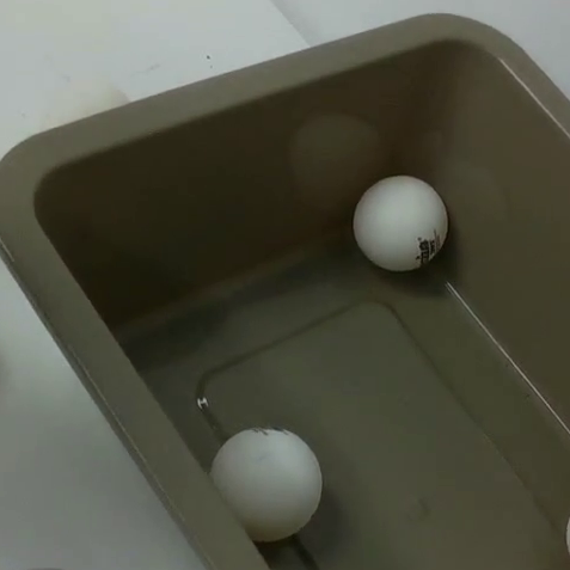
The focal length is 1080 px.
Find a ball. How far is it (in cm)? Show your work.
Location: (264, 471)
Endpoints: (238, 433), (303, 525)
Size in pixels = sqrt((303 - 238)^2 + (525 - 433)^2) = 113 px
Real size: about 3.9 cm
Depth = focal length * real size / size in pixels = 1080 * 3.9 / 113 = 37.3 cm
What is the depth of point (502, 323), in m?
0.468
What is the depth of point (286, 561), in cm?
39.5
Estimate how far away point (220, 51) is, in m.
0.527
